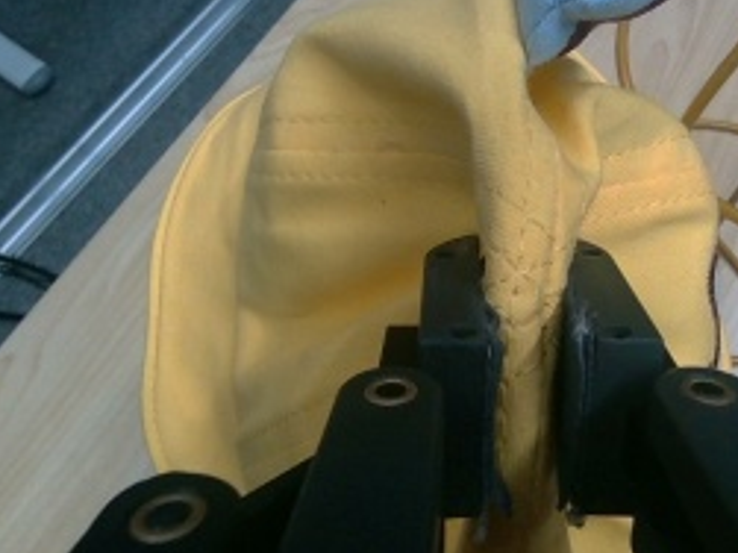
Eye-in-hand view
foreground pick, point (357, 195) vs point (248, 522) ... Point (248, 522).
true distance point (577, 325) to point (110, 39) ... 148.4 centimeters.
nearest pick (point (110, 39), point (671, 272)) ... Point (671, 272).
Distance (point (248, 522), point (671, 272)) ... 10.5 centimeters.
